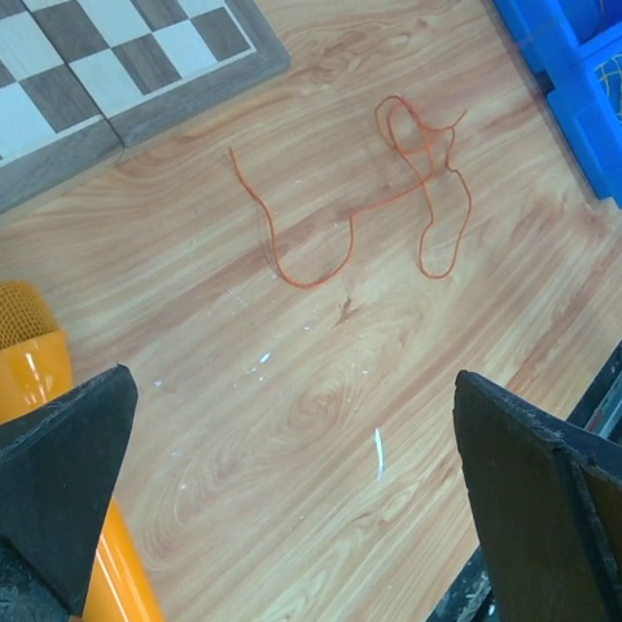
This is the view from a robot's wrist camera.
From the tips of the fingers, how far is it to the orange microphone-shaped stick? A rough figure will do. 6in
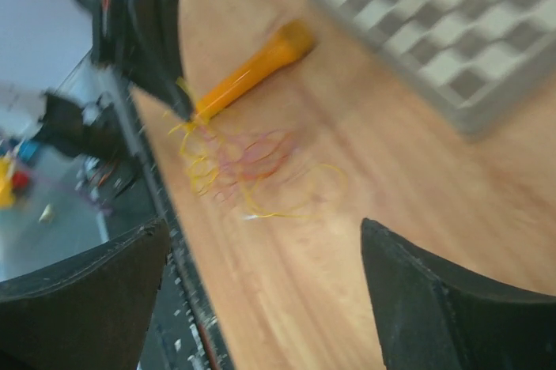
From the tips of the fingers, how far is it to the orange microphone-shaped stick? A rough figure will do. 14in
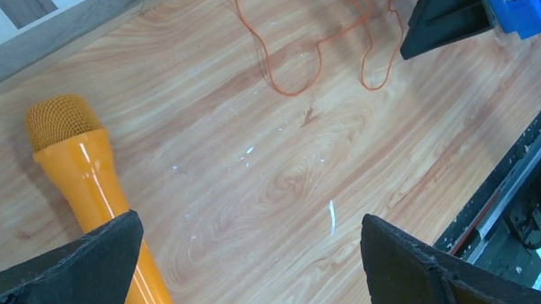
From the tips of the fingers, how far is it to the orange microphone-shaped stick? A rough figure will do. 6in
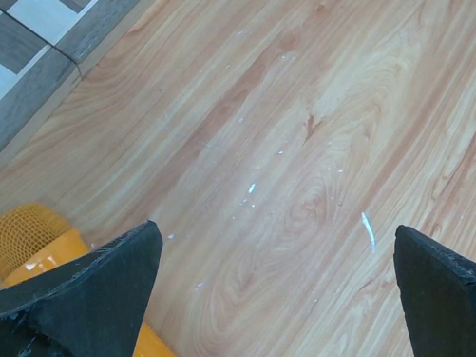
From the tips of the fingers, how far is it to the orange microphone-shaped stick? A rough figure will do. 6in
